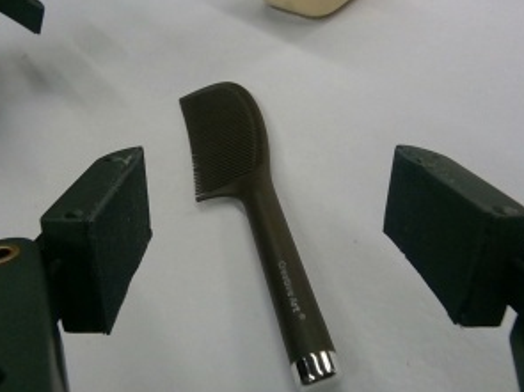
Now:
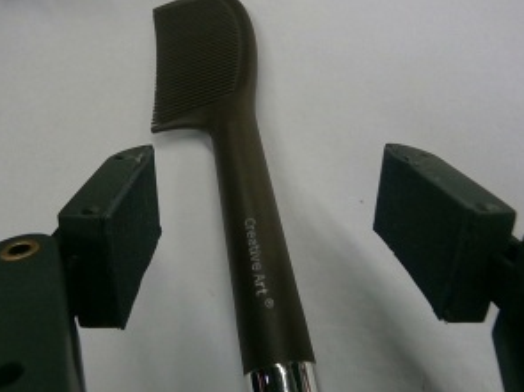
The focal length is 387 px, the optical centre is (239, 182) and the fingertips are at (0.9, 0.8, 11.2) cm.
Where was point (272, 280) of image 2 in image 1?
[302, 301]
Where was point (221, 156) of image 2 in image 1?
[253, 218]
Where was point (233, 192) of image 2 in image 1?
[267, 244]
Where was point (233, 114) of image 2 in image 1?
[258, 185]
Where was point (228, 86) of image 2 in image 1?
[251, 160]
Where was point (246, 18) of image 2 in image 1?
[254, 104]
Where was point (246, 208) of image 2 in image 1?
[277, 254]
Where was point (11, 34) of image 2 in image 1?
[57, 127]
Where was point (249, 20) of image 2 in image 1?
[256, 105]
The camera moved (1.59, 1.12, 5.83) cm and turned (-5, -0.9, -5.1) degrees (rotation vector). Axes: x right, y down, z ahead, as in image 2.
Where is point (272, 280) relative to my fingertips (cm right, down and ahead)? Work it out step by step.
Match in image 1: (302, 301)
Lens distortion: small
With the camera's turn undone = (302, 301) rotated by (5, 0.9, 5.1) degrees = (298, 270)
Disparity in x = 298 - 272 = 26 px
Pixels from centre = 298 - 239 = 59 px
Depth = (focal length * move right - pixels from centre * move ahead) / disparity = (387 * 1.59 - 59 * 5.83) / 26 = (615.33 - 343.97) / 26 = 271.36 / 26 = 10.4 cm
Right of the camera = (x - centre x) * depth / focal length = (272 - 239) * 10.4 / 387 = 0.9 cm
Down from the camera = (y - centre y) * depth / focal length = (280 - 182) * 10.4 / 387 = 2.6 cm
Offset = (right, down, depth) - fingertips = (0.9, 2.6, 10.4) - (0.9, 0.8, 11.2) = (0.0, 1.8, -0.8) cm
Between the fingers? maybe
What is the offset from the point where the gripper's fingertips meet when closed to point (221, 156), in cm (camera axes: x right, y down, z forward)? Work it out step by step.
Match in image 1: (253, 218)
Lens distortion: small
With the camera's turn undone = (253, 218) rotated by (5, 0.9, 5.1) degrees = (257, 186)
Disparity in x = 257 - 221 = 36 px
Pixels from centre = 257 - 239 = 18 px
Depth = (focal length * move right - pixels from centre * move ahead) / disparity = (387 * 1.59 - 18 * 5.83) / 36 = (615.33 - 104.94) / 36 = 510.39 / 36 = 14.2 cm
Right of the camera = (x - centre x) * depth / focal length = (221 - 239) * 14.2 / 387 = -0.7 cm
Down from the camera = (y - centre y) * depth / focal length = (156 - 182) * 14.2 / 387 = -1.0 cm
Offset = (right, down, depth) - fingertips = (-0.7, -1.0, 14.2) - (0.9, 0.8, 11.2) = (-1.6, -1.8, 3.0) cm
Between the fingers? no
